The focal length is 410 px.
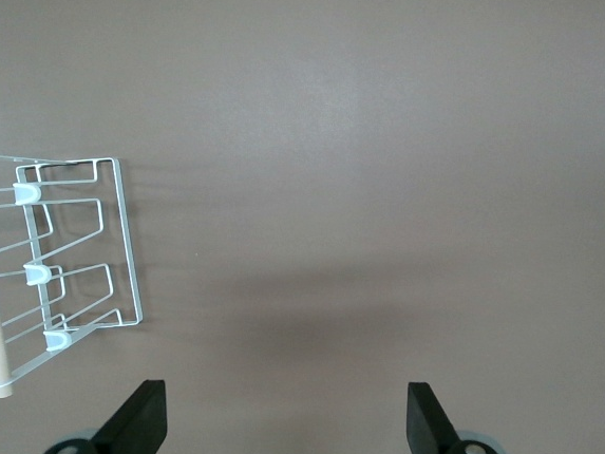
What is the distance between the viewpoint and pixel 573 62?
50.8 cm

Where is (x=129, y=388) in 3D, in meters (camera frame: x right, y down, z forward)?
(-0.250, 0.233, 0.592)

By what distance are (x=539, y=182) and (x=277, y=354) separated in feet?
1.393

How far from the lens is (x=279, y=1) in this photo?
1.687 ft

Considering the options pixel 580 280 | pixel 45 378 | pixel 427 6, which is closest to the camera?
pixel 427 6

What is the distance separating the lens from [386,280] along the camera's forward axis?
555mm

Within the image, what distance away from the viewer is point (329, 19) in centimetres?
51.4

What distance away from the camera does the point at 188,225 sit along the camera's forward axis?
0.556 m

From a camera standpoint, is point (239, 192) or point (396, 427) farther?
point (396, 427)

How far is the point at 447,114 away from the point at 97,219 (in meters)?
0.484

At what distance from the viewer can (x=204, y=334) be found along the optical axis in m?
0.576

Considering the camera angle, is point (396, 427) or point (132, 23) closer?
point (132, 23)

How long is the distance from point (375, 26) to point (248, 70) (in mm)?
169

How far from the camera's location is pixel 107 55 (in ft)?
1.743

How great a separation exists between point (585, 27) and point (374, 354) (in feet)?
1.649

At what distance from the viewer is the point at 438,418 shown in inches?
4.60

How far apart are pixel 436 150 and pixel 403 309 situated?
219mm

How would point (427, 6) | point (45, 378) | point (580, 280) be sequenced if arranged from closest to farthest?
1. point (427, 6)
2. point (580, 280)
3. point (45, 378)

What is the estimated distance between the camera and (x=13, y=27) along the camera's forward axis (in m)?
0.532

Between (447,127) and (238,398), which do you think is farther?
(238,398)

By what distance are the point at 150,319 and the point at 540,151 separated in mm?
574

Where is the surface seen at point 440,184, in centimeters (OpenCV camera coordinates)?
(18.3, -5.6, 53.5)

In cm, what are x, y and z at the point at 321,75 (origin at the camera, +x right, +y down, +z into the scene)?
(2.5, -19.3, 52.3)
